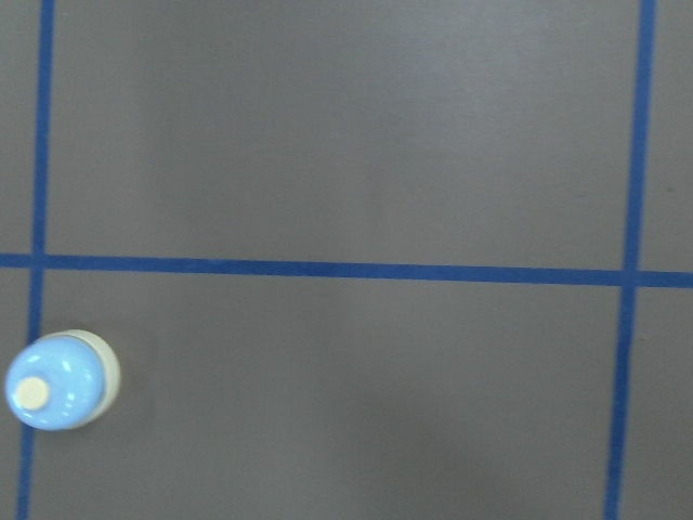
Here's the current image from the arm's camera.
(1) At what distance from the camera does the point at (141,418) appear?
Solution: Estimated at 13.5 in.
(2) From this vantage point, how far off is the point at (546,237)?
Solution: Approximately 12.8 in.
(3) Depth estimate for the point at (656,215), please.
Solution: 12.6 in, roughly.
(4) Guess how far the point at (339,37) is from the lens.
Solution: That's 13.0 in.
(5) the point at (643,164) further than 6 in from cam
Solution: Yes
(6) What depth does the camera see the point at (133,444) at?
Solution: Approximately 13.5 in.
(7) i need the depth for the point at (249,208)
Solution: Estimated at 13.2 in.
